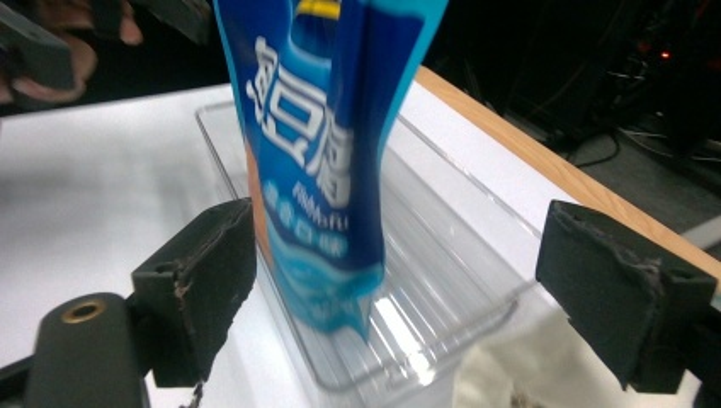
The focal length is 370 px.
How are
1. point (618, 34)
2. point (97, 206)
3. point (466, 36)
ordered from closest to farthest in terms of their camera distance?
point (97, 206)
point (618, 34)
point (466, 36)

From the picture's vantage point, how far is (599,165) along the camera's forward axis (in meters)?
1.544

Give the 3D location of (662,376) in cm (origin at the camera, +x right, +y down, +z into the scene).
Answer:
(5.4, 3.1, 6.6)

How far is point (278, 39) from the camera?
0.179m

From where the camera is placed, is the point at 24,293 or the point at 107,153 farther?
the point at 107,153

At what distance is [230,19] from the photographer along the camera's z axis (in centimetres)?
21.0

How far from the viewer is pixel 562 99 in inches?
58.21

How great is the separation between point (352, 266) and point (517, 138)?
385 millimetres

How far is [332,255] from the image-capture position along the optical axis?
181 mm

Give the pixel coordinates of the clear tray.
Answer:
(442, 255)

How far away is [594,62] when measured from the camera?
133.1 centimetres

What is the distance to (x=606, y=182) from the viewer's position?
1.465 meters

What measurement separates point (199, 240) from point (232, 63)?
193 mm

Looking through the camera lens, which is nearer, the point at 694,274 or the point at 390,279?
the point at 694,274

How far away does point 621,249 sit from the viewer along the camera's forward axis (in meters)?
0.070

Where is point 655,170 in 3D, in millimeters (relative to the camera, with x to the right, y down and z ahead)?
(1241, -138, 1539)

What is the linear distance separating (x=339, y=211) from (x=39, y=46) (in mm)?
141

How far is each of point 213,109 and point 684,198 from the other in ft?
5.790
